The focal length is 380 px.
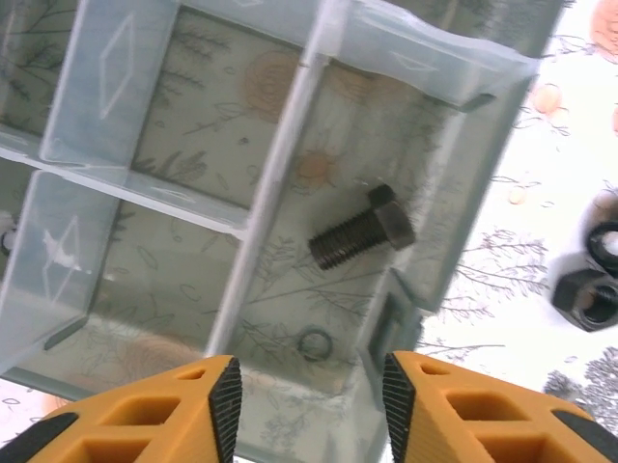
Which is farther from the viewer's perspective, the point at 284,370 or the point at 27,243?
the point at 284,370

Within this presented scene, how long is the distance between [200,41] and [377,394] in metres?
0.156

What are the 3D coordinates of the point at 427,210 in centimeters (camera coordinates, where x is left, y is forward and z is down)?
(-5.4, 16.8, -0.9)

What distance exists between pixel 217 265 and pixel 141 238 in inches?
1.42

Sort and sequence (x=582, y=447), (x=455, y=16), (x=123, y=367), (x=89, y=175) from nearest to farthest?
(x=582, y=447), (x=89, y=175), (x=455, y=16), (x=123, y=367)

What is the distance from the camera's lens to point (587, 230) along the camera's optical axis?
16.8cm

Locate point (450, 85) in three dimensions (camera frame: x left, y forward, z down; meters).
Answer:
(-0.054, 0.141, -0.055)

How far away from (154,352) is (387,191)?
0.420 ft

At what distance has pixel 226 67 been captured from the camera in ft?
0.525

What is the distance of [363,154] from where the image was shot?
16.4 centimetres

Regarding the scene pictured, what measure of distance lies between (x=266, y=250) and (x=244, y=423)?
3.37 inches

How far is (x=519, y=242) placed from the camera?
169mm

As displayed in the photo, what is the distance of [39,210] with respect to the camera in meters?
0.115

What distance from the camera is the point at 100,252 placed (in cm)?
16.7

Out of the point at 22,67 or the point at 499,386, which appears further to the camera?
the point at 22,67

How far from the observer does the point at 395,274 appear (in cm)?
16.1

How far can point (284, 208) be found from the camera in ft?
0.548

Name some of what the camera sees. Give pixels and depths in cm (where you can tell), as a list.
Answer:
- screw (359, 231): 14.9 cm
- container walls (284, 160)
